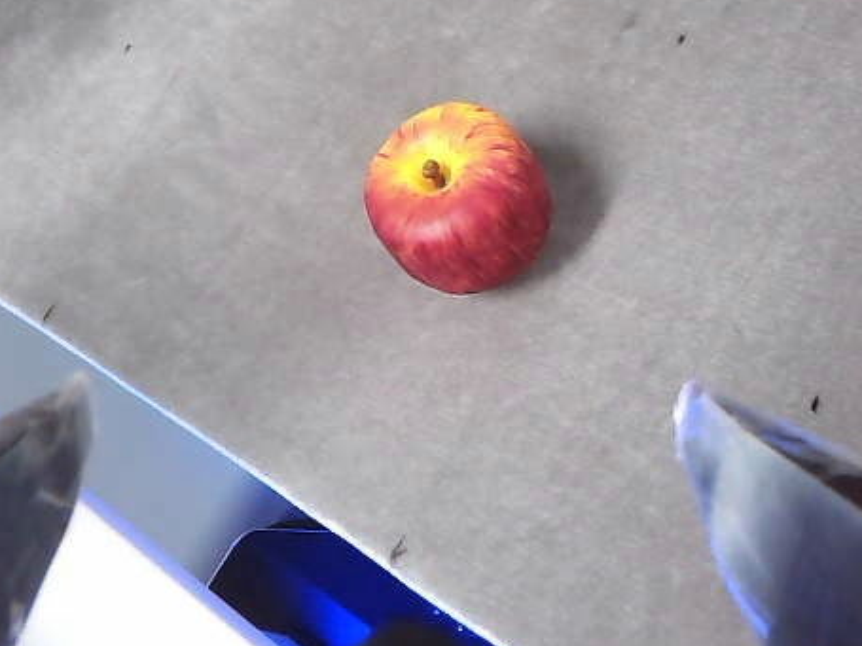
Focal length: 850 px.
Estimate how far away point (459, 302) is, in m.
0.367
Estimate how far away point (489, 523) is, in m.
0.327
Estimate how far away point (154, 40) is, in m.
0.488
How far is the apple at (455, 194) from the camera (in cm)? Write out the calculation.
Physical size ≈ 7.4 cm
Edge pixels: (400, 125), (518, 273)
Size in the image = sqrt((518 - 400)^2 + (273 - 125)^2) = 189 px
Distance = focal length * physical size / size in the image = 850 * 7.4 / 189 = 33.3 cm
